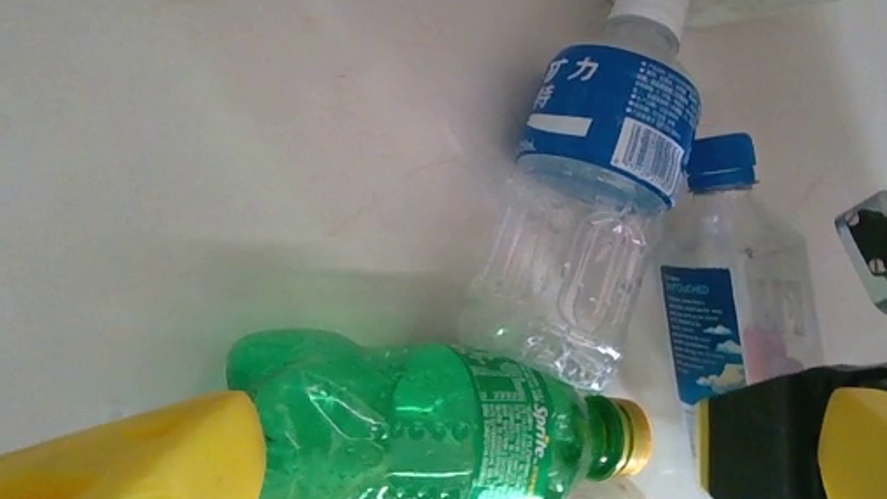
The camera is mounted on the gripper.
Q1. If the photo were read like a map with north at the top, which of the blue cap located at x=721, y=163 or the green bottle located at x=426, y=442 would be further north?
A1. the blue cap

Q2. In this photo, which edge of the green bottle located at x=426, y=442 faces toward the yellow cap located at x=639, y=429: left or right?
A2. right

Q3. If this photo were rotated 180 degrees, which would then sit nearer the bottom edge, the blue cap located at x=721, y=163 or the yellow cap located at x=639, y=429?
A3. the blue cap

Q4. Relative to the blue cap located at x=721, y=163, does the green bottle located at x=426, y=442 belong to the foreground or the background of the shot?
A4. the foreground

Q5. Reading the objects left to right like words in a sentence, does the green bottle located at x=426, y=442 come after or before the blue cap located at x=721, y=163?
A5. before

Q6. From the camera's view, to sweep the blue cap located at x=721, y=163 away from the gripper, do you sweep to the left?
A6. no

